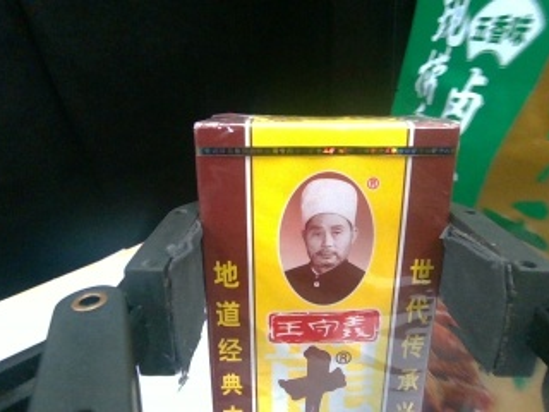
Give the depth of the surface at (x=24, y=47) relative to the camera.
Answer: About 905 mm
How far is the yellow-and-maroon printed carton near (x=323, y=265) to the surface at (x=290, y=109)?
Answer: About 1342 mm
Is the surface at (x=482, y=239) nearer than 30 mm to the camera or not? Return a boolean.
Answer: False
